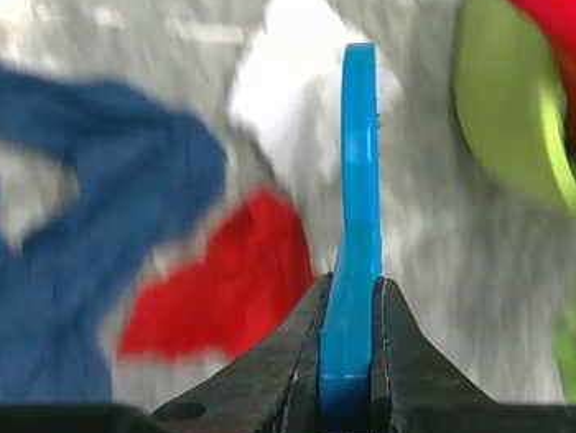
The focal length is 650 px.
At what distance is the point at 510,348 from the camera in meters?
0.35

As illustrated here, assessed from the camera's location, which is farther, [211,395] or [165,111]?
[165,111]

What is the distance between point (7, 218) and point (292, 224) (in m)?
0.10

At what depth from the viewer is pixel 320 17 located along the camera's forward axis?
26.9 centimetres

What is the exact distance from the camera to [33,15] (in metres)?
0.22

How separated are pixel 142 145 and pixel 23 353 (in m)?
0.08

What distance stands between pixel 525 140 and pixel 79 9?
167 millimetres

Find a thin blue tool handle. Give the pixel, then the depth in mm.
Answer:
(361,203), 150 mm

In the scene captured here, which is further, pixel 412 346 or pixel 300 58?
pixel 300 58

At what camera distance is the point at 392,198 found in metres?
0.30

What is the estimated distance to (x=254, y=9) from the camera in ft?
0.84

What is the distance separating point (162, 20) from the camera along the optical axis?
0.24 m

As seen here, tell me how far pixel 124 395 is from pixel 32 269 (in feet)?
0.19

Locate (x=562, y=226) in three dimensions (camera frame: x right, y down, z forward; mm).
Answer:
(158, 6, 357)

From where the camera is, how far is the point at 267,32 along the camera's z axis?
25.9cm

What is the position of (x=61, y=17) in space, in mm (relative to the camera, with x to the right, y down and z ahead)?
(-74, -66, 224)

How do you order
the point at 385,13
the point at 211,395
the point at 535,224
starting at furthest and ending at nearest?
the point at 535,224 > the point at 385,13 > the point at 211,395

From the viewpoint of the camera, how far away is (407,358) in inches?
3.65
